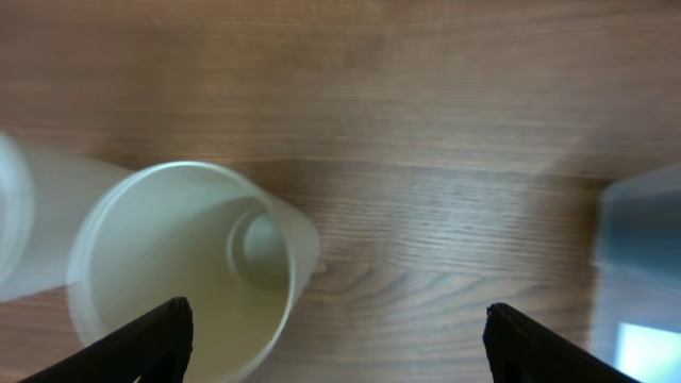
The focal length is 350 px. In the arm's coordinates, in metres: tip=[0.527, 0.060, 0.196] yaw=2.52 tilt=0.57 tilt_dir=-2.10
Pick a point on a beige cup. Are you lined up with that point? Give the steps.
Beige cup: at (55, 182)
Spot straight below the gripper: (354, 257)
Error right in the image: about -0.147 m
Error up in the image: about 0.046 m
Image right, in the arm's axes = (cos(yaw), sin(yaw)) = (cos(2.52), sin(2.52)) = (-0.813, 0.582)
Image up, in the arm's axes = (-sin(yaw), cos(yaw)) = (-0.582, -0.813)
Move = error right * image right + error up * image up = -0.147 * (-0.813, 0.582) + 0.046 * (-0.582, -0.813) = (0.093, -0.123) m
New position = tip + move = (0.527, 0.060) + (0.093, -0.123) = (0.620, -0.063) m
Length of the move = sqrt(0.093^2 + (-0.123)^2) = 0.154 m
Lined up (within 0.02 m)? 0.154 >= 0.02, so no
